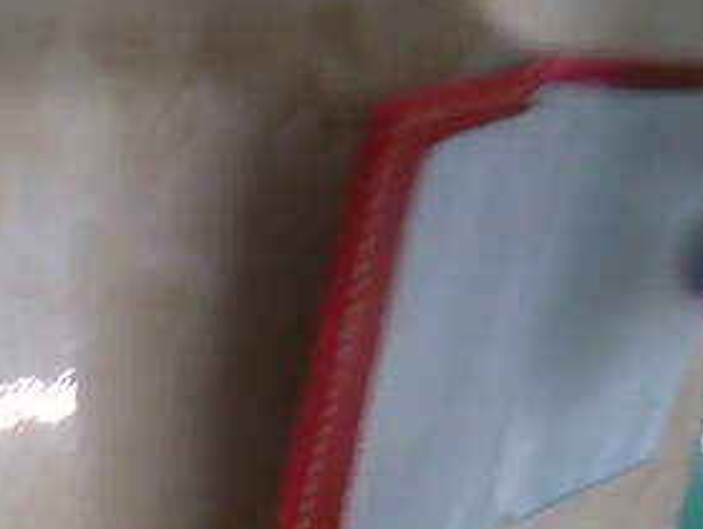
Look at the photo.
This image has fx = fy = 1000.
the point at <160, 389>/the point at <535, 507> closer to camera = point at <160, 389>
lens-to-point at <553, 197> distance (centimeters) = 18.7
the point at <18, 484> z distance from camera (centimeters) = 13.3
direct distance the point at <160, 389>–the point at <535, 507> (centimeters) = 12.0
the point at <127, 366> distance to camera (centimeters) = 14.0
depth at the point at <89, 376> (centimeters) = 13.6
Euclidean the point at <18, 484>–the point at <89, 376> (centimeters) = 1.8
